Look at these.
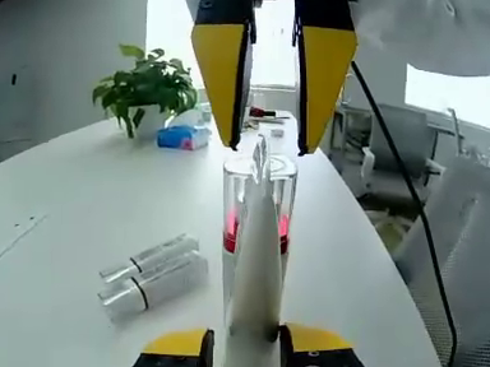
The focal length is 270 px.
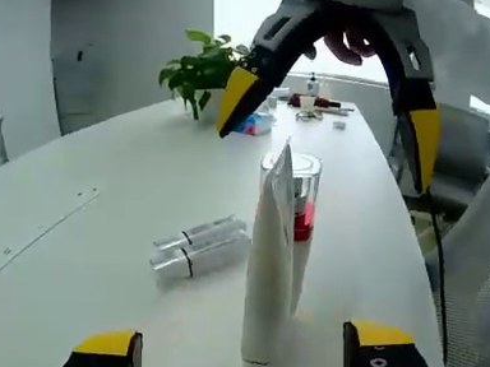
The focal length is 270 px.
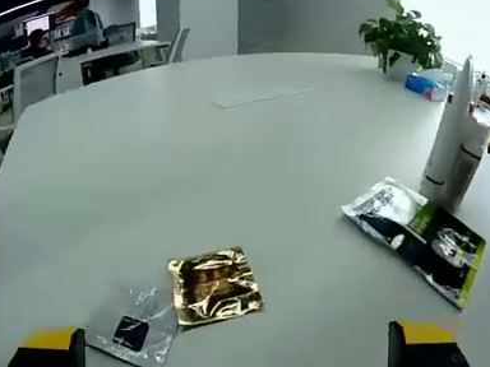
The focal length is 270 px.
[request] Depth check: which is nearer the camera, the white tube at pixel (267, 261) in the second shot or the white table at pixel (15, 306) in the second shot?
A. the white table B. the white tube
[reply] B.
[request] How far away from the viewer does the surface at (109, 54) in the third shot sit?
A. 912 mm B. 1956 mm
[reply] B.
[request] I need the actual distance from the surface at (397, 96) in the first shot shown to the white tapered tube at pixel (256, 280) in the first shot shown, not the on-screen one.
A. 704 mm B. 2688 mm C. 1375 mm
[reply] B.
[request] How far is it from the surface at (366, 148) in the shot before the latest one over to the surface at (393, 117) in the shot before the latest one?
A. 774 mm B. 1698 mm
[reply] B.
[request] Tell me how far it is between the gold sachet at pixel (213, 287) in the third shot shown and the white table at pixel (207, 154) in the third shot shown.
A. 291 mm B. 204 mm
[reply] B.
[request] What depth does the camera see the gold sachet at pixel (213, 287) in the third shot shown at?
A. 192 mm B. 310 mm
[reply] A.
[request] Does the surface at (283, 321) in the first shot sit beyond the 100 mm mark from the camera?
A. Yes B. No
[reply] A.
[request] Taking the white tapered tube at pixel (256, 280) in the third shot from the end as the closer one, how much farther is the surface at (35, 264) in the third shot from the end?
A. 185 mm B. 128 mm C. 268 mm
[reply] A.
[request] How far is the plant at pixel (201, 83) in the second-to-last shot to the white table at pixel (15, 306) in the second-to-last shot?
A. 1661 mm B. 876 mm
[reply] B.
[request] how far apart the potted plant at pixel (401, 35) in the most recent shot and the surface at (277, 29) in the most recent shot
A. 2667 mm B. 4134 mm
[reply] A.
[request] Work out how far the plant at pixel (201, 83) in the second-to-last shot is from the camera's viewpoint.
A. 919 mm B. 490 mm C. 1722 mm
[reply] A.
